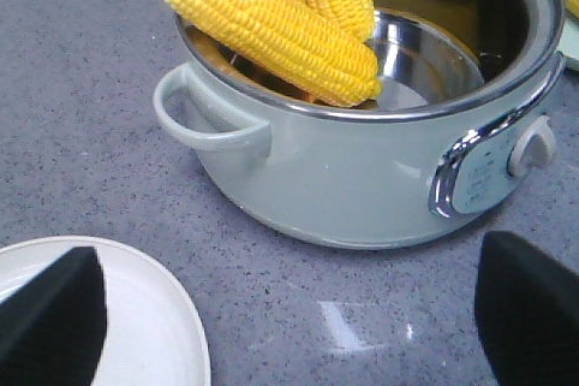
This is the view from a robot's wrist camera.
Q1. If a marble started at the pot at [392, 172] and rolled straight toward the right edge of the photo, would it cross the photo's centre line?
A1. no

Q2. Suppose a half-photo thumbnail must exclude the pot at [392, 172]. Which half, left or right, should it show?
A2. left

